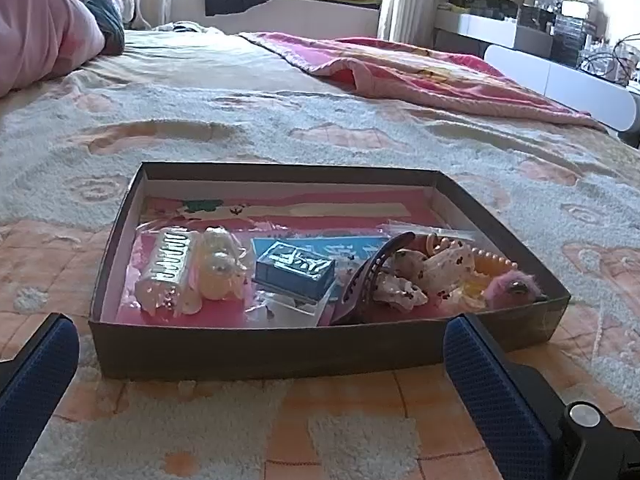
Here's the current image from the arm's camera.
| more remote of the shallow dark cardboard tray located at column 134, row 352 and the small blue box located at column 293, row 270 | the small blue box |
